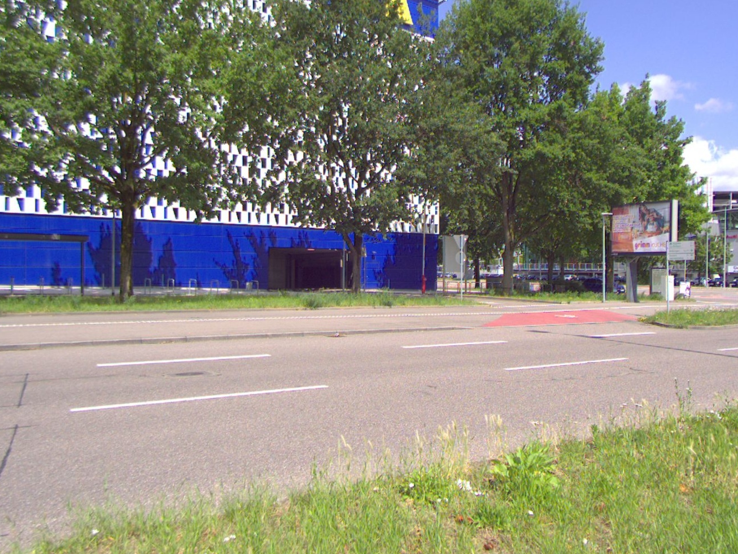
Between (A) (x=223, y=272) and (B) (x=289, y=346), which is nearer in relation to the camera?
(B) (x=289, y=346)

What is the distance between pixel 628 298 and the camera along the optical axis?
30399 millimetres

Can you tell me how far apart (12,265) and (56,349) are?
991 inches

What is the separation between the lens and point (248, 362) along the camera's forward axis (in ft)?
29.9

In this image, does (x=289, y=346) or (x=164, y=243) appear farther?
(x=164, y=243)

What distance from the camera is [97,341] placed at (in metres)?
12.1

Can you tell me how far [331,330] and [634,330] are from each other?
8538 mm

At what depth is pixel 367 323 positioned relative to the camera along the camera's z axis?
16.1m

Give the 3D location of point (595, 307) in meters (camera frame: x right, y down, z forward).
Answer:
(10.01, 1.28, 24.54)

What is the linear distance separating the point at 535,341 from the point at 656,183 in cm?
3052

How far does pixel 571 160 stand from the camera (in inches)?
1286

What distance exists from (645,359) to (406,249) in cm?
3776

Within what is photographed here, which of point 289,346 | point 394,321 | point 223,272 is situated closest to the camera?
point 289,346

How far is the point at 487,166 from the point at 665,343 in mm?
17753

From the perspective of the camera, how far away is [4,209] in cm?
3100

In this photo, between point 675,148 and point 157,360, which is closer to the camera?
point 157,360

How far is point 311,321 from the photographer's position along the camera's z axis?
52.7ft

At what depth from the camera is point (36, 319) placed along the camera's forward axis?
49.3 ft

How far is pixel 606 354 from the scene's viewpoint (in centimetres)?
1028

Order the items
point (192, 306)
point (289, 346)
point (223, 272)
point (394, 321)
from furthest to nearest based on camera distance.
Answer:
1. point (223, 272)
2. point (192, 306)
3. point (394, 321)
4. point (289, 346)

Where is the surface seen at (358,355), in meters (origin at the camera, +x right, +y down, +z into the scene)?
(-0.18, 1.34, 9.87)

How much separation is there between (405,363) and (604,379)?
3.01 meters

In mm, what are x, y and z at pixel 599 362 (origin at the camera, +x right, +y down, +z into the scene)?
(3884, 1380, 9390)
